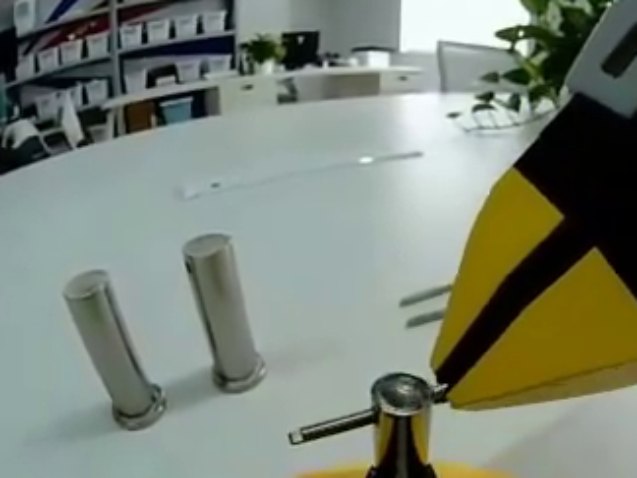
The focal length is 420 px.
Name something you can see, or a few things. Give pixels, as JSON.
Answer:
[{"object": "thin cotter pin", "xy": [323, 427]}]

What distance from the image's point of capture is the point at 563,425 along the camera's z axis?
13.2cm

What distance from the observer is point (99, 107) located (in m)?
4.44

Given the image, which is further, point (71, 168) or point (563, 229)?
point (71, 168)

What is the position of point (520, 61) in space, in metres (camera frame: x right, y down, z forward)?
(0.354, -0.339, 0.655)

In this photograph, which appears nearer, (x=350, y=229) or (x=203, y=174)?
(x=350, y=229)

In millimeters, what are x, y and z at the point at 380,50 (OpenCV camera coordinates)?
(550, -1902, 3846)

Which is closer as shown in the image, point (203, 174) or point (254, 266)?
point (254, 266)

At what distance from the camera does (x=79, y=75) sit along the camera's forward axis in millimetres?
4292

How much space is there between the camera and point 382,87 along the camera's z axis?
3127 mm

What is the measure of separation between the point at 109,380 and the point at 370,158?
1.348 ft

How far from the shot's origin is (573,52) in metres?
0.58

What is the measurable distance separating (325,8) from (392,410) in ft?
19.79

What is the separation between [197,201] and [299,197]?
4.06 inches

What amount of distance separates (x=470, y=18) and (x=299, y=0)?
275.6cm

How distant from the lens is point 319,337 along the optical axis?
0.661 feet

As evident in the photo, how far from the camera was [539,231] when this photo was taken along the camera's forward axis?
0.07 metres

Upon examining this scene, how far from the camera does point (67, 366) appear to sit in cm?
19.0
